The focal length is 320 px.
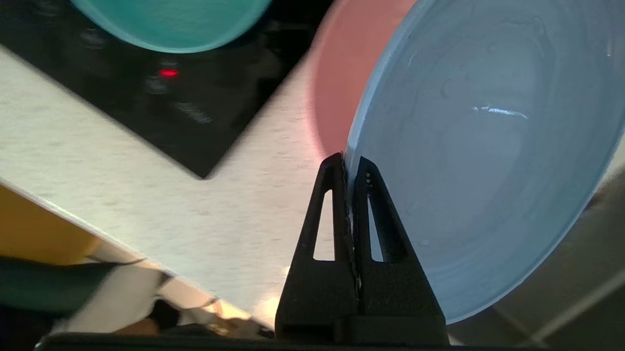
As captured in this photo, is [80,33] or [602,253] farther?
[602,253]

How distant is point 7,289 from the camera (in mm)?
790

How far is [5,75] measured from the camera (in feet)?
0.704

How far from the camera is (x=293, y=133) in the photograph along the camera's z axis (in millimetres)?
257

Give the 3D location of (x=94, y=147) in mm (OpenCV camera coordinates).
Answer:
(-169, -24, 241)

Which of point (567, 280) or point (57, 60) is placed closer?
point (57, 60)

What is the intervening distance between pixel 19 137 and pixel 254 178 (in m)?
0.174

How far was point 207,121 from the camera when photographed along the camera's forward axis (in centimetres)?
24.1

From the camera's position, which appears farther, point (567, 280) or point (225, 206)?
point (567, 280)

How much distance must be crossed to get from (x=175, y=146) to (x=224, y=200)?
0.196ft

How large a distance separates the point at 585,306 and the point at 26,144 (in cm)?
95.5

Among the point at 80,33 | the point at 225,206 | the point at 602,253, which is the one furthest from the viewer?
the point at 602,253

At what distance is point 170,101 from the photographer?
231mm

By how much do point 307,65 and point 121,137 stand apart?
0.500 feet

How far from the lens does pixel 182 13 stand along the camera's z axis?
0.655ft

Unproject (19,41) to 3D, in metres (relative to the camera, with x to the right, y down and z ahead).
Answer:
(-0.193, -0.090, 0.204)

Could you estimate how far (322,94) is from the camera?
21.7 centimetres

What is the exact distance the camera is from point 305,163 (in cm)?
26.7

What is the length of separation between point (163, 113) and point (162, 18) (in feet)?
0.217

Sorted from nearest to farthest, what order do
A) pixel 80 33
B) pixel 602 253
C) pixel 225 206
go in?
pixel 80 33, pixel 225 206, pixel 602 253

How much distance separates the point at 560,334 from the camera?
678 mm

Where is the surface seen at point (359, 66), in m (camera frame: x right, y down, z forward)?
(0.032, -0.081, 0.225)

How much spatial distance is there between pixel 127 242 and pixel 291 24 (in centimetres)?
22.9
